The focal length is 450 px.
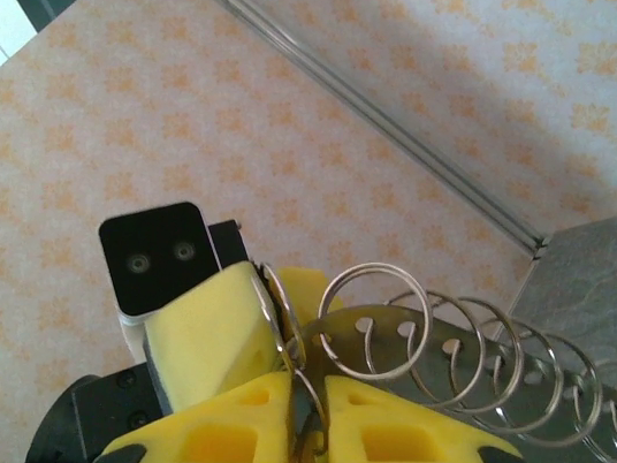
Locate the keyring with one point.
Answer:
[375, 265]

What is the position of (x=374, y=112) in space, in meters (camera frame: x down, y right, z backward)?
(-0.225, 0.125, -0.846)

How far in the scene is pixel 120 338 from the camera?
0.704 m

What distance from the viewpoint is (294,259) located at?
0.785m

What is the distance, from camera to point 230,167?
79.1 cm

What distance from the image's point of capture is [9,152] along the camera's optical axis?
0.720 m

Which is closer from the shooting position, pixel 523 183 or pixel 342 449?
pixel 342 449

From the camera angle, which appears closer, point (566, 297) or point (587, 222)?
point (566, 297)

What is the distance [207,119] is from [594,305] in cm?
66.7

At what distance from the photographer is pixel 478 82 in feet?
2.174

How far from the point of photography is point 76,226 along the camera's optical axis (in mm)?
721

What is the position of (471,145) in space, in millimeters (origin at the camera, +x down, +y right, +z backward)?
(-151, 286, -785)

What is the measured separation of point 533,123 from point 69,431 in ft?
2.246

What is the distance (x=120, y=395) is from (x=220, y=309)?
76mm

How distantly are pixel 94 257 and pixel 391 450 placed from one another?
0.736 meters

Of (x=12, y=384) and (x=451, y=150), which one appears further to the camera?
(x=451, y=150)

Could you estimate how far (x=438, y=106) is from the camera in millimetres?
758

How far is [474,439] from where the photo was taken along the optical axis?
0.066 metres
